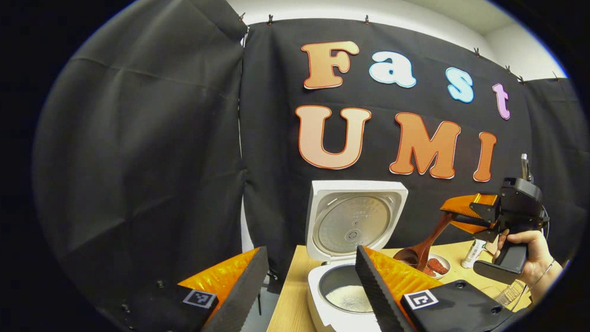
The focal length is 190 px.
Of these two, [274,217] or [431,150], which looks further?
[274,217]

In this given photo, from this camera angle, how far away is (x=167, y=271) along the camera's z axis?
41.8cm

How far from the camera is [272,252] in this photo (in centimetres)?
101.5

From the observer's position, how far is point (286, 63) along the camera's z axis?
84.5 cm

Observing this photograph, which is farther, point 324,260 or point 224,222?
point 224,222

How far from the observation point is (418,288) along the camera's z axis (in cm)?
6.5

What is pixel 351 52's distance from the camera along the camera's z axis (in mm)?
763

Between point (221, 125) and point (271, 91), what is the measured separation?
32.2 centimetres

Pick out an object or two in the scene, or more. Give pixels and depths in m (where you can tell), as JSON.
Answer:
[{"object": "white rice cooker", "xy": [341, 327]}, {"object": "wooden spoon", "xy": [423, 247], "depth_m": 0.255}]

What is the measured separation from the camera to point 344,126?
81.3 cm

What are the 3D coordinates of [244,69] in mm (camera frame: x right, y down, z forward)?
(-285, -594, 867)

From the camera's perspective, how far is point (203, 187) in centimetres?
65.7

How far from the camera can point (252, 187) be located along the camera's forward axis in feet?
3.129

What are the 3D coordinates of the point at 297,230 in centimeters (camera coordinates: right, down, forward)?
(0.7, 39.6, 97.1)

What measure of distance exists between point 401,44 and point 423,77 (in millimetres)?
252

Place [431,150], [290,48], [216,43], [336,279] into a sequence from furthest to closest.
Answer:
[290,48] > [431,150] > [216,43] > [336,279]

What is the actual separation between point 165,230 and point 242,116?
2.274 feet

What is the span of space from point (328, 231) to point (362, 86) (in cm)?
73.9
